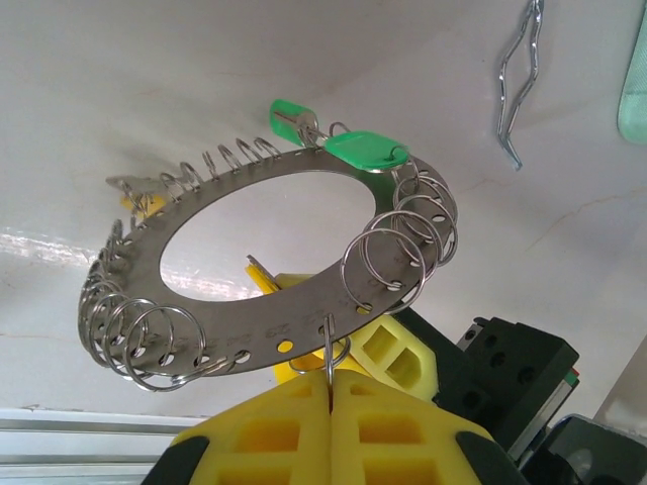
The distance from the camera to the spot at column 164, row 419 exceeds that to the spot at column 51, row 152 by 9.0 cm.
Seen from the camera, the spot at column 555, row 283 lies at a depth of 43.4 cm.
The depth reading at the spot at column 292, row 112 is 24.3 cm.
